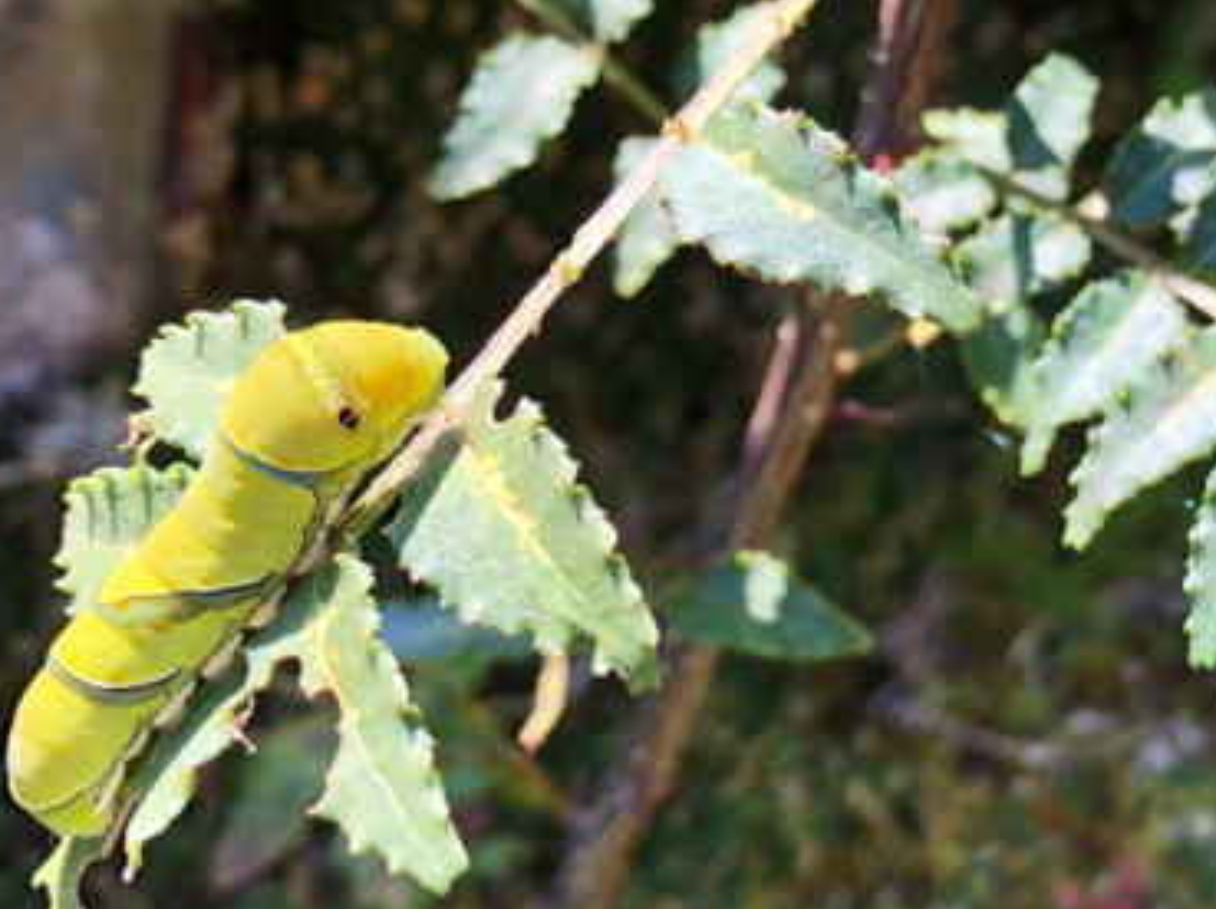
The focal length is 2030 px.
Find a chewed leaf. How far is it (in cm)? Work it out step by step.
Location: (805, 215)
Edge pixels: (680, 153), (980, 317)
Span in pixels = √((980 - 680)² + (317 - 153)²) = 342 px
True span ≈ 2.3 cm
Depth = focal length × true span / span in pixels = 2030 × 2.3 / 342 = 13.7 cm
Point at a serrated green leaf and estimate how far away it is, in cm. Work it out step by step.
Location: (377, 739)
Edge pixels: (327, 574), (430, 890)
Span in pixels = √((430 - 327)² + (890 - 574)²) = 332 px
True span ≈ 2.2 cm
Depth = focal length × true span / span in pixels = 2030 × 2.2 / 332 = 13.5 cm
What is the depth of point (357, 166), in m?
0.296
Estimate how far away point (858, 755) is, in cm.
28.0
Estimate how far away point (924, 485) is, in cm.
29.9
